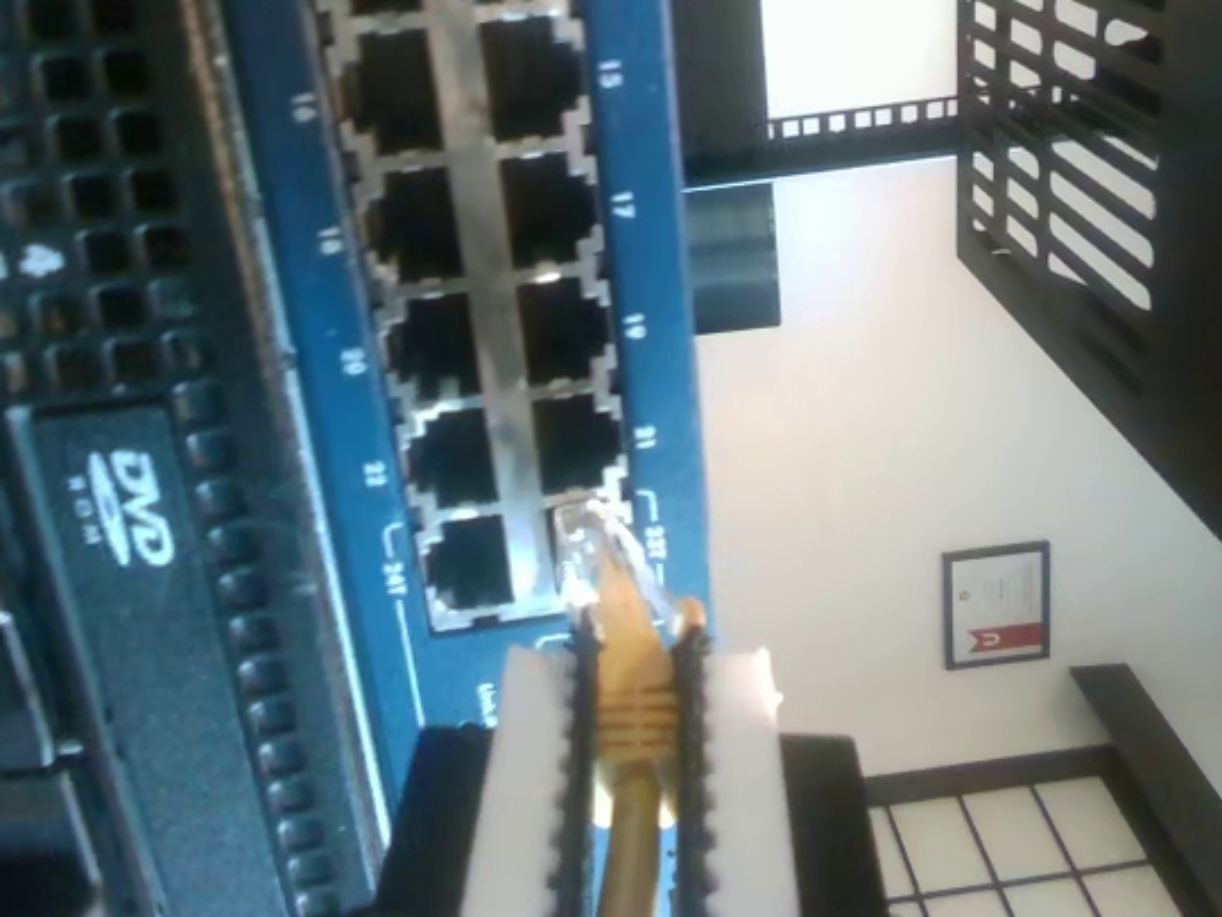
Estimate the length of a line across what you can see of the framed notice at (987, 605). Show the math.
Physical span ≈ 31.2 cm
Edge pixels: (944, 607), (1048, 603)
Span in the image = √((1048 - 944)² + (607 - 603)²) = 104 px
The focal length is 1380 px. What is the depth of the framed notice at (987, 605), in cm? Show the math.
Distance from the camera = focal length · physical span / span in the image = 1380 · 31.2 / 104 = 414.0 cm
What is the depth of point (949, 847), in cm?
381.0
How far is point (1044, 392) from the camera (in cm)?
346.8
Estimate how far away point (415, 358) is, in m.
0.15
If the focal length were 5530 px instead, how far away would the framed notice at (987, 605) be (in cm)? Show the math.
Distance from the camera = focal length · physical span / span in the image = 5530 · 31.2 / 104 = 1659.0 cm
